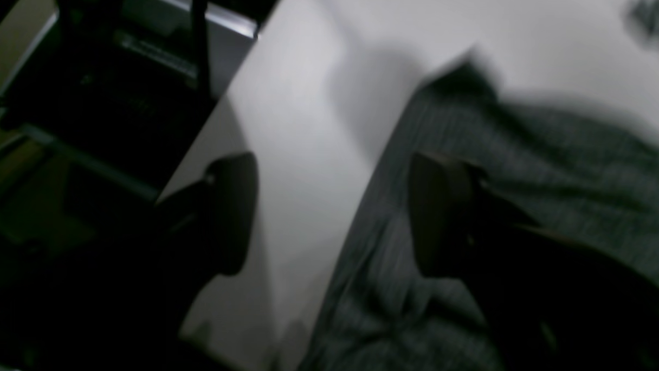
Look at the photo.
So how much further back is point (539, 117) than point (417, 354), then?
about 0.039 meters
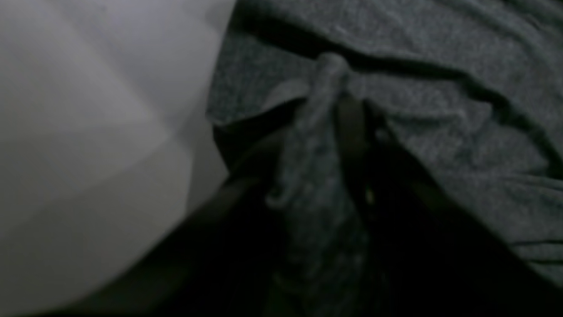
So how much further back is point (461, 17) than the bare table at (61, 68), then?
about 0.050 meters
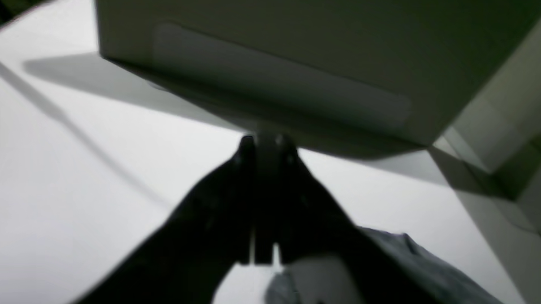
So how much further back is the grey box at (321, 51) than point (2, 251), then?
about 0.298 meters
